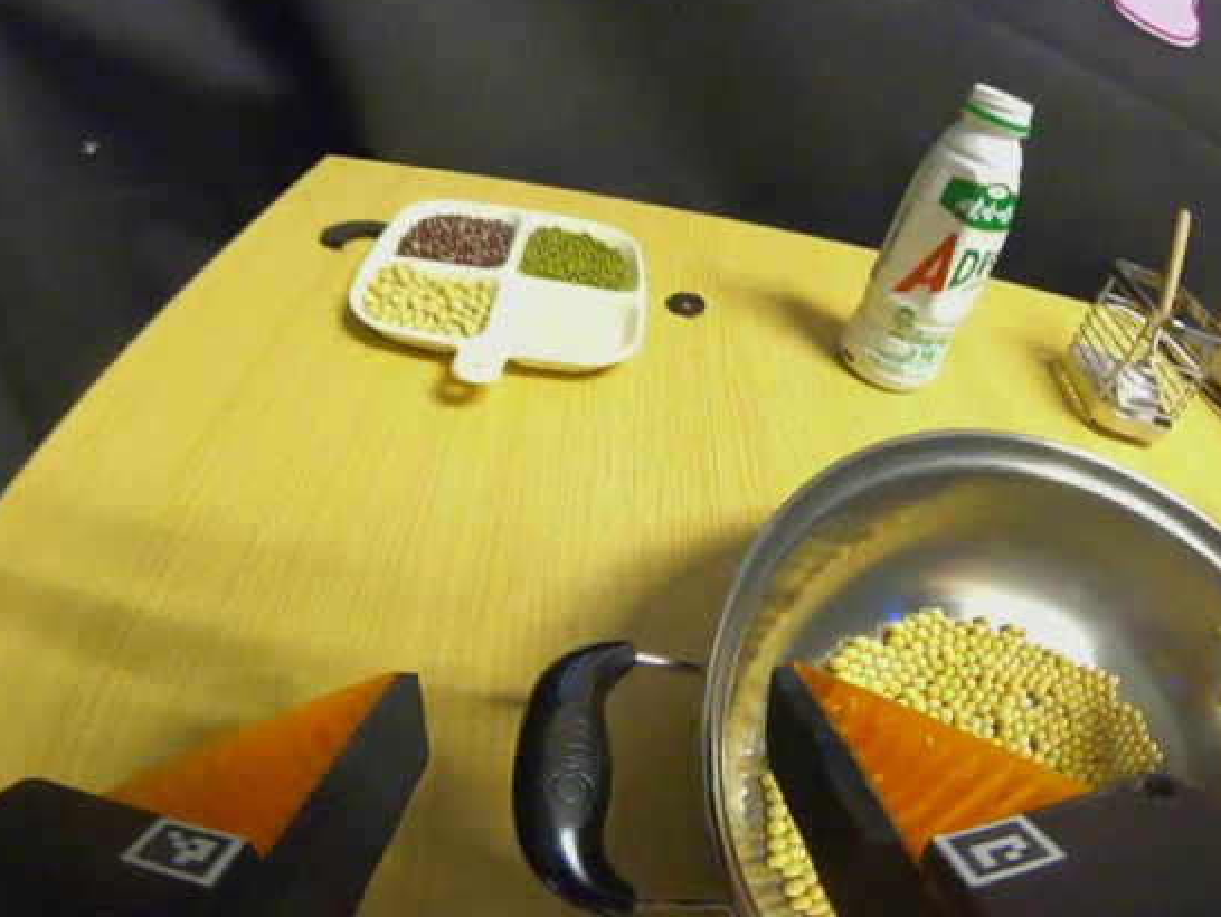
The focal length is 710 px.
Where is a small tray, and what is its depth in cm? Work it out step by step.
Pixel: (562, 325)
Edge pixels: (354, 277), (644, 313)
Apparent span = √((644 − 354)² + (313 − 277)²) = 292 px
True span ≈ 16.2 cm
Depth = focal length × true span / apparent span = 710 × 16.2 / 292 = 39.4 cm
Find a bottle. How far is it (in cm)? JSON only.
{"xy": [940, 247], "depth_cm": 35.3}
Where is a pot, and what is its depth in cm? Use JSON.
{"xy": [1000, 526], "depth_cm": 25.2}
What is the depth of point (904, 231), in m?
0.370
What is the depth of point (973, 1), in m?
0.526
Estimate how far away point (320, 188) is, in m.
0.494
